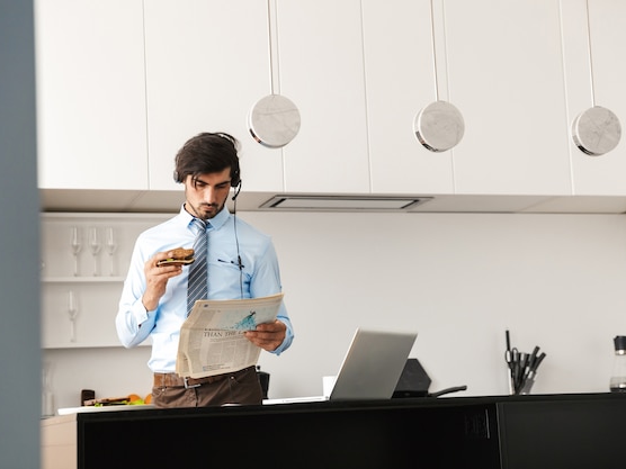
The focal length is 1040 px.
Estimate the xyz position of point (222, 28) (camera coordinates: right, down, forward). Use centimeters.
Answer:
(-37, -84, 426)

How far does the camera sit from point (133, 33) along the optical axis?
4166mm

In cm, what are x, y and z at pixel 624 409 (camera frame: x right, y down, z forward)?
(79, 44, 263)

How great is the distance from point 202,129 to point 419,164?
3.09ft

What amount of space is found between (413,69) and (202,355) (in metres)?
2.34

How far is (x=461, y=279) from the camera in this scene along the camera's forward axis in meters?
4.93

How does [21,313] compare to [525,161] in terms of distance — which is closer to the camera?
[21,313]

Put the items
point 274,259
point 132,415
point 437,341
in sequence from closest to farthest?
point 132,415
point 274,259
point 437,341

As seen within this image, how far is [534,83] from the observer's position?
183 inches

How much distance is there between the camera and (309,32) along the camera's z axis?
4391 millimetres

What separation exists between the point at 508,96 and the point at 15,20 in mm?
4473

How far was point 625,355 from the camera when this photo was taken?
495 centimetres

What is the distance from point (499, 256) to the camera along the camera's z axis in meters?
5.00

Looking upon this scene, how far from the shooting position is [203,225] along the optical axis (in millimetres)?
3014

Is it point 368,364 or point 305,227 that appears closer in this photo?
point 368,364

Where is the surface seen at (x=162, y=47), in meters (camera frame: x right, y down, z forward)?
(-0.60, -0.75, 4.18)

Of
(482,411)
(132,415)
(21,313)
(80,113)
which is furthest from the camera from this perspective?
(80,113)

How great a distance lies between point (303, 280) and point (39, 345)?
14.5 ft

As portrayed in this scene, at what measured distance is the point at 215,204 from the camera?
9.75 ft

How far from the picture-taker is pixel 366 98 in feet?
14.5

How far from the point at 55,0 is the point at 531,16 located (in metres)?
2.10

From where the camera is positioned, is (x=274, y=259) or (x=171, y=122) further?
(x=171, y=122)

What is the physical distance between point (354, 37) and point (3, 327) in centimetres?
430
